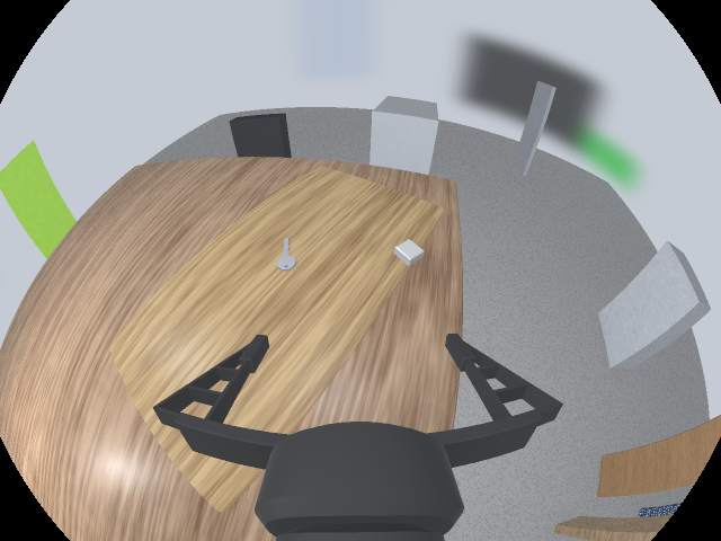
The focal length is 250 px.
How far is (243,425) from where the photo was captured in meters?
0.17

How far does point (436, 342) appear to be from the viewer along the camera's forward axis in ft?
0.77

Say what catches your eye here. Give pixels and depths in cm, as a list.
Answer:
- block [409,251]: 29.2 cm
- key [286,258]: 29.5 cm

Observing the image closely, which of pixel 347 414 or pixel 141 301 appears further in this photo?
pixel 141 301

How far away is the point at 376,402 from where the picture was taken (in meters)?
0.20

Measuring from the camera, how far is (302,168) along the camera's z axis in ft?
1.48

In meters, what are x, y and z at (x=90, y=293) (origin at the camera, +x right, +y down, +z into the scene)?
(-0.478, 0.041, 0.246)

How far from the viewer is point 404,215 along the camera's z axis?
357 mm

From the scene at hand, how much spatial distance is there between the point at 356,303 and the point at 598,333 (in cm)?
200.4

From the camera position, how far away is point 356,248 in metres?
0.31

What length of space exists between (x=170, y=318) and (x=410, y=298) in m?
0.29

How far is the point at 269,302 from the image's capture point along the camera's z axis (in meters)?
0.26

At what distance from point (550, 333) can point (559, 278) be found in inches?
21.45

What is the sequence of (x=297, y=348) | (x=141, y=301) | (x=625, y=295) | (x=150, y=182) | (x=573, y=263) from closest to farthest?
1. (x=297, y=348)
2. (x=141, y=301)
3. (x=150, y=182)
4. (x=625, y=295)
5. (x=573, y=263)

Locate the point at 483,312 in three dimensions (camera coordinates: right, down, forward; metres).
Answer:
(0.719, 0.246, 1.304)

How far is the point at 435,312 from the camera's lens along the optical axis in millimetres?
256

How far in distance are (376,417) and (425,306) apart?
0.421ft
